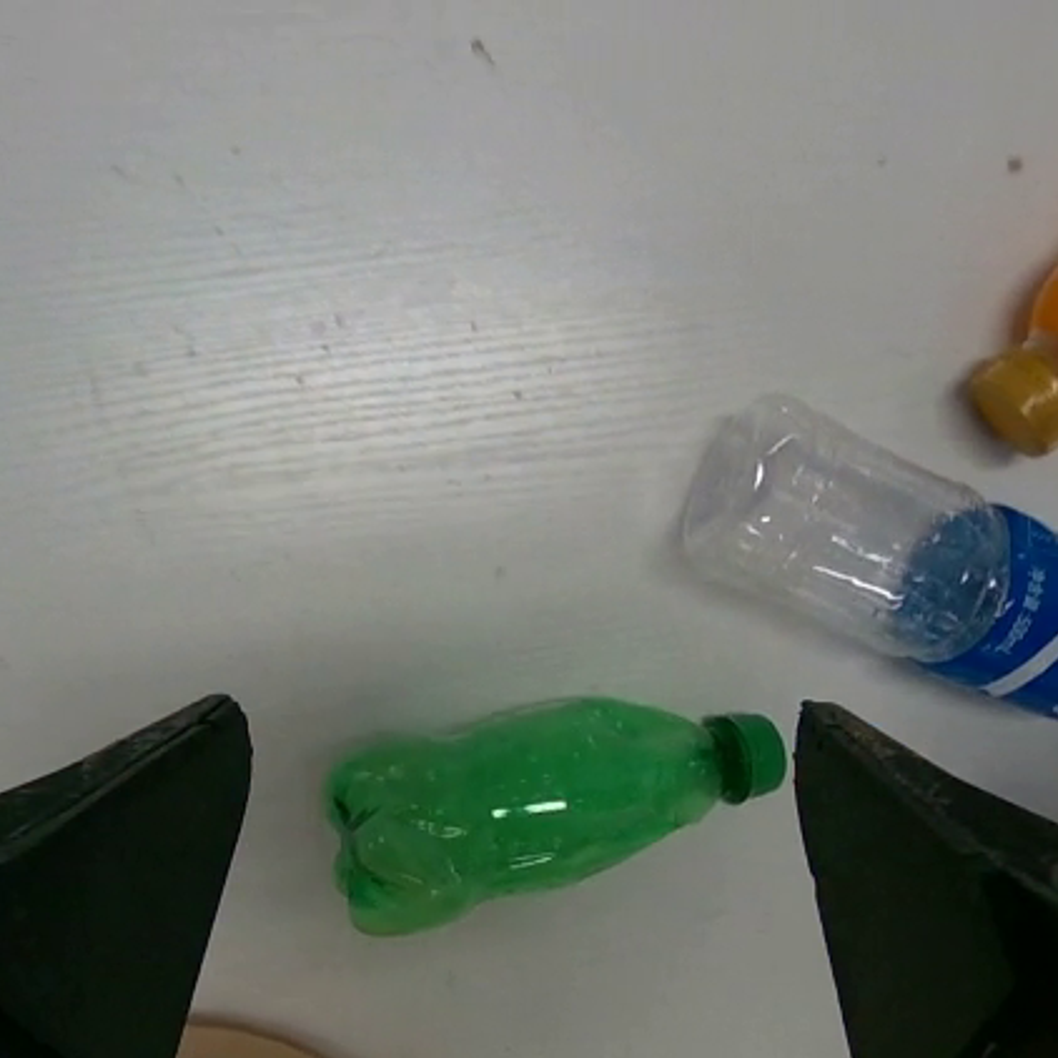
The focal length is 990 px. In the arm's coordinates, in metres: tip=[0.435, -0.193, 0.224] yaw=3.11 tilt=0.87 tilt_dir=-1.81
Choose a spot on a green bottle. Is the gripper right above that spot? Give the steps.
Green bottle: at (540, 796)
Where the gripper would land: (410, 635)
Error right in the image ≈ 0.035 m
Error up in the image ≈ -0.047 m
Image right, in the arm's axes = (cos(yaw), sin(yaw)) = (cos(3.11), sin(3.11)) = (-1.000, 0.032)
Image up, in the arm's axes = (-sin(yaw), cos(yaw)) = (-0.032, -1.000)
Move = error right × image right + error up × image up = 0.035 × (-1.000, 0.032) + (-0.047) × (-0.032, -1.000) = (-0.033, 0.048) m
Target = tip + move = (0.435, -0.193) + (-0.033, 0.048) = (0.402, -0.145) m
Length of the move = √((-0.033)² + 0.048²) = 0.058 m
Lined up (within 0.02 m)? 0.058 ≥ 0.02, so no
